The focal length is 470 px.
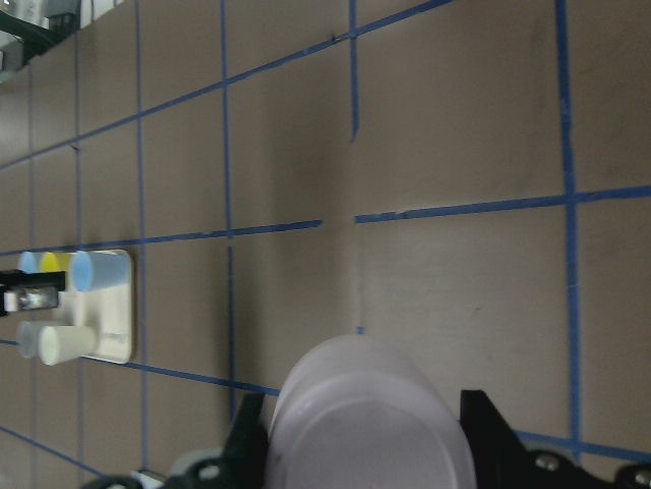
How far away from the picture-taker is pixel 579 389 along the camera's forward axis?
45.9cm

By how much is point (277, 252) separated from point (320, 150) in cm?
16.0

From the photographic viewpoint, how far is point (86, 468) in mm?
1010

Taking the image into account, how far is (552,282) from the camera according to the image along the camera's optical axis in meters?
0.47

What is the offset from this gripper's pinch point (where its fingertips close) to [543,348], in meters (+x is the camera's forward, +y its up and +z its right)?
(0.317, -0.047, 0.206)

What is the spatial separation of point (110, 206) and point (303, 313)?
53.0 cm

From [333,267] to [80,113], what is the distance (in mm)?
737

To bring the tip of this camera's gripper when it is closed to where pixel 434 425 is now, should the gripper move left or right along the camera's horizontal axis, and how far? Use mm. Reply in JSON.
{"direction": "right", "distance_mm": 19}

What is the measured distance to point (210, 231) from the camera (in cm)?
77.5

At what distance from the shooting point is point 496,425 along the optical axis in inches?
5.07

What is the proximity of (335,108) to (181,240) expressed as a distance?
0.37 meters

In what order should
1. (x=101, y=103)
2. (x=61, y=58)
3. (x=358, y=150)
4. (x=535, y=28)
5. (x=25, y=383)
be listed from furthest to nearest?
(x=25, y=383) > (x=61, y=58) > (x=101, y=103) > (x=358, y=150) > (x=535, y=28)

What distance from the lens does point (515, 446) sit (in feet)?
0.39

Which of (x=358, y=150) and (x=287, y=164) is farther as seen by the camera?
(x=287, y=164)

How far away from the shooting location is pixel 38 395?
114.3cm

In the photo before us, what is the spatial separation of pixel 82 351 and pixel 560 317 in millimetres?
892

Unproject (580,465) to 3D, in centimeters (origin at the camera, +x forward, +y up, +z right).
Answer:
(45.8, -21.4, 24.6)

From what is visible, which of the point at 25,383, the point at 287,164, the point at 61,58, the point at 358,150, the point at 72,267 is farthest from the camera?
the point at 25,383

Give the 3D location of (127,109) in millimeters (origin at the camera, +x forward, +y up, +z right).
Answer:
(913, 261, -386)

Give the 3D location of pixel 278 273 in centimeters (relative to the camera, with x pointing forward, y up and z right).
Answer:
(68.7, -4.2, -7.2)

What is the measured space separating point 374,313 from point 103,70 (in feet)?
2.55

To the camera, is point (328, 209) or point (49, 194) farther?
point (49, 194)

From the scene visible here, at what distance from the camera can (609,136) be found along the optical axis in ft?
1.45

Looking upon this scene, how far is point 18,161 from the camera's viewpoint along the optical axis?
3.963 ft

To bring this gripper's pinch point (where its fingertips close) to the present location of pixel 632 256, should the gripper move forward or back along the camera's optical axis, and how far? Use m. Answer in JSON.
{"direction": "forward", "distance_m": 0.271}

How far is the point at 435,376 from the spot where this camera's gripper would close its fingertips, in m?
0.41

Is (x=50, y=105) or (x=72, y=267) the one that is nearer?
(x=72, y=267)
